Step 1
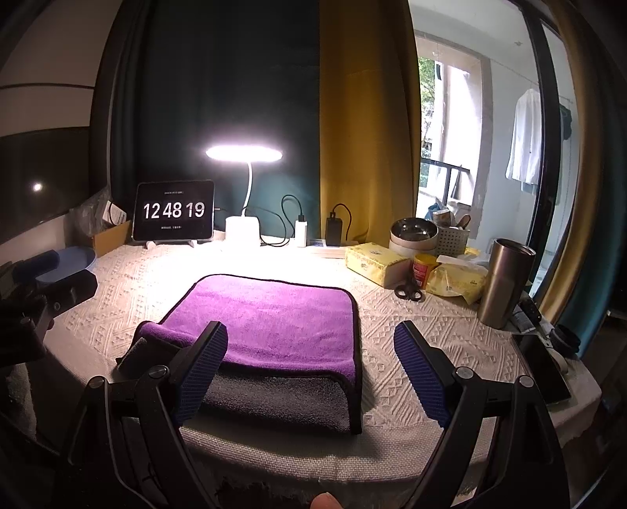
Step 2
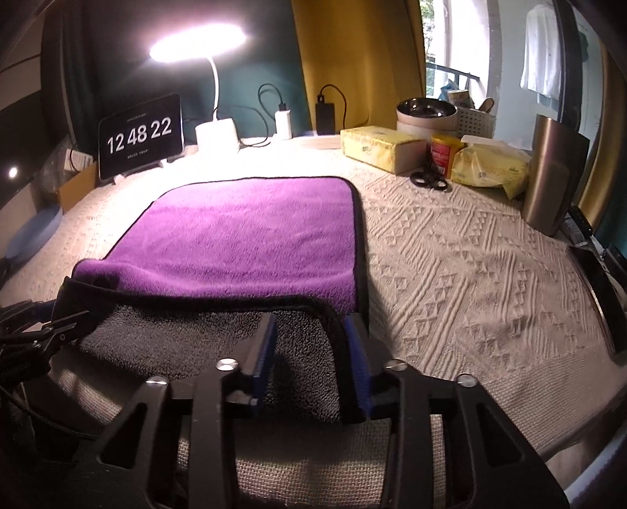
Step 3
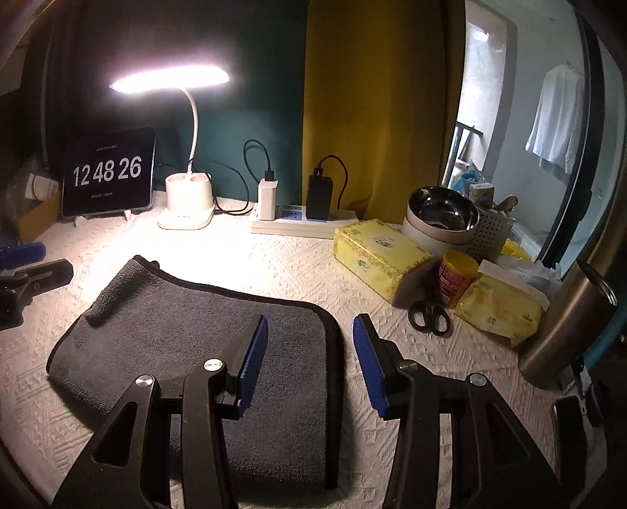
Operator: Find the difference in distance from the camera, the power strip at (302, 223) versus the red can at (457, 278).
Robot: 11.9 centimeters more distance.
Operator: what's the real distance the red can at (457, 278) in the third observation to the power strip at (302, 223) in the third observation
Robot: They're about 24.8 centimeters apart.
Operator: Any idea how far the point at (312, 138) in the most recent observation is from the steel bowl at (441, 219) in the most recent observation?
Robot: About 25.9 centimeters.
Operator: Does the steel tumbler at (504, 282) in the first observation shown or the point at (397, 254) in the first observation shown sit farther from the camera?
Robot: The point at (397, 254) in the first observation shown is further away.
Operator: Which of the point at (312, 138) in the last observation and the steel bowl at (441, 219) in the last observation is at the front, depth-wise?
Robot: I'd say the steel bowl at (441, 219) in the last observation.
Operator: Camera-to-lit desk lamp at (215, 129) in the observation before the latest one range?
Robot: Roughly 44.3 centimeters from the viewpoint.
